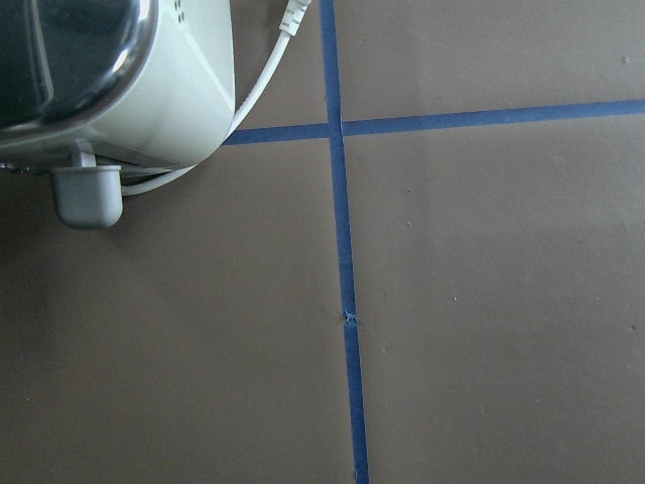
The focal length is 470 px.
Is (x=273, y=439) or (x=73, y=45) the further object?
(x=273, y=439)

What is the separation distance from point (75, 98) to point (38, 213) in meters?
0.217

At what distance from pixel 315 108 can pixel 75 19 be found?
19.9cm

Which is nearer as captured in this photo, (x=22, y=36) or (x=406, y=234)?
(x=22, y=36)

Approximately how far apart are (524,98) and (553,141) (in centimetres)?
3.7

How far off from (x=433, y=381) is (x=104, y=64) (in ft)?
0.954

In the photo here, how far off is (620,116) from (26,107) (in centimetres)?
35.7

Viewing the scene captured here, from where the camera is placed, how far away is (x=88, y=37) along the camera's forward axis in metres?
0.144

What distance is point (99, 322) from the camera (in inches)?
13.12

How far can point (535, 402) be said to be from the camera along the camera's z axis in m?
0.344

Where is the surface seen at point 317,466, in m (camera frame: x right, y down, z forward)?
(-0.004, 0.163, 0.344)

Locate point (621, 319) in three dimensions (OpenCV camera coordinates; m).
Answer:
(0.217, 0.054, 0.340)

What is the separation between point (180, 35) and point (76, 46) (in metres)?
0.046

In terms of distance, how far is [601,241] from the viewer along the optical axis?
1.103 ft

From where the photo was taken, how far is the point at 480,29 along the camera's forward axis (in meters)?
0.324

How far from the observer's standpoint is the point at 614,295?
33.9cm

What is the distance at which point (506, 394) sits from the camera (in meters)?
0.343

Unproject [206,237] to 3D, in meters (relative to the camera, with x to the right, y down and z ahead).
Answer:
(-0.082, -0.005, 0.331)

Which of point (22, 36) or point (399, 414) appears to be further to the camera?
point (399, 414)

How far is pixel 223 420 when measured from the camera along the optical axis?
1.116ft

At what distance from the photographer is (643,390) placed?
0.344 meters
